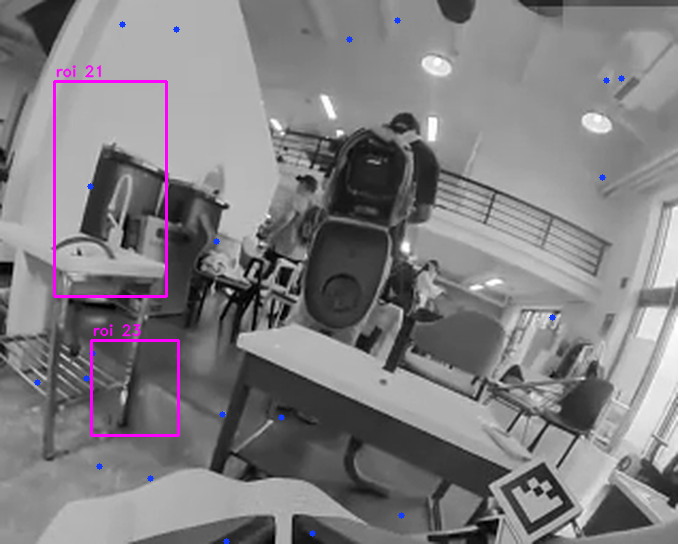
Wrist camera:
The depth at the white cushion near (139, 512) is 45 centimetres.
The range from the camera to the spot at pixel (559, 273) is 576 centimetres.
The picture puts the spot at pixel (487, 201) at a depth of 628 centimetres.
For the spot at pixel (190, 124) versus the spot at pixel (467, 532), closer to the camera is the spot at pixel (467, 532).
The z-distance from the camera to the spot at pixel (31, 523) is 51 centimetres.
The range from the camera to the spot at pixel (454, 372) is 162 centimetres.
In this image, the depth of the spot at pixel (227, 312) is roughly 288 centimetres.
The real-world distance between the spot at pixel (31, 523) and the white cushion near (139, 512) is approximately 61 centimetres.
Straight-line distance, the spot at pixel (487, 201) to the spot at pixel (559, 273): 194 centimetres.
